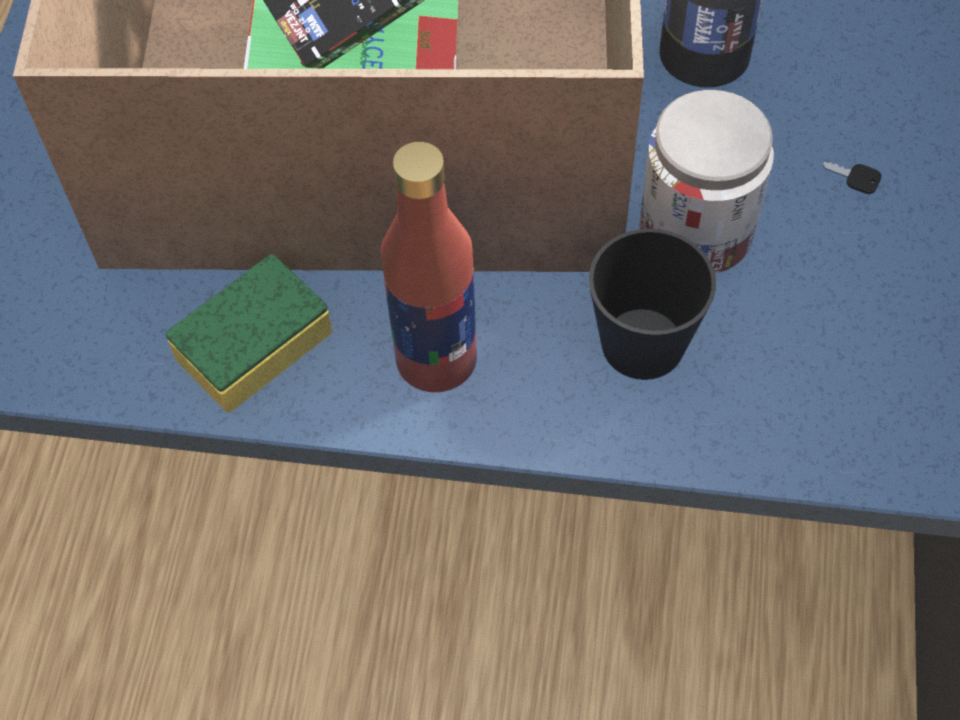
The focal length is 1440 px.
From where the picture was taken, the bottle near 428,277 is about 0.92 meters away.
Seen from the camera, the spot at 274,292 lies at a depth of 1.05 meters.
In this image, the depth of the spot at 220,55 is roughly 1.21 meters.
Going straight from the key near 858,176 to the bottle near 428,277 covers 0.40 meters.
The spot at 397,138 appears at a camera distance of 0.96 meters.
